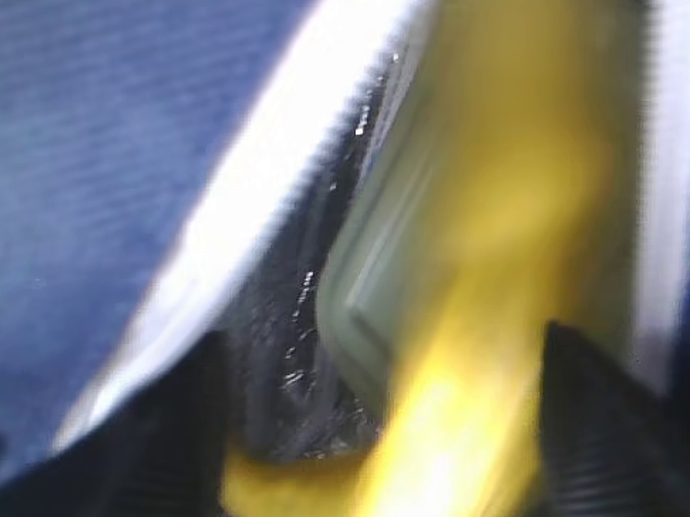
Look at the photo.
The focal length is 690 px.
camera range to the spot at (x=668, y=449) (inches): 3.1
camera depth of the spot at (x=21, y=486) (inches): 3.1
the spot at (x=138, y=502) depth (from camera) (inches): 3.3
